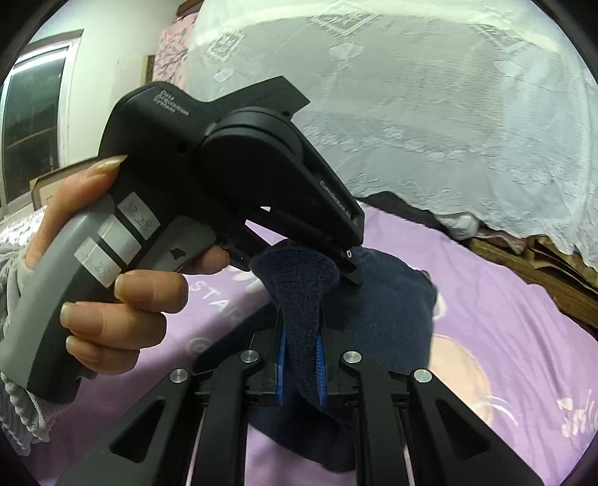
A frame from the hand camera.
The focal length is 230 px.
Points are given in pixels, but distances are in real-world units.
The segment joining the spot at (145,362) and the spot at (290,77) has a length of 73 cm.
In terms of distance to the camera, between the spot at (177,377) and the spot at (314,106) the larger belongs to the spot at (314,106).
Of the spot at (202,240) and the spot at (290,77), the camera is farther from the spot at (290,77).
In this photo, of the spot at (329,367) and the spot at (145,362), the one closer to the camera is the spot at (329,367).
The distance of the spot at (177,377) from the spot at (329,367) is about 5 cm.
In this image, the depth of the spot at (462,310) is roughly 27 cm.
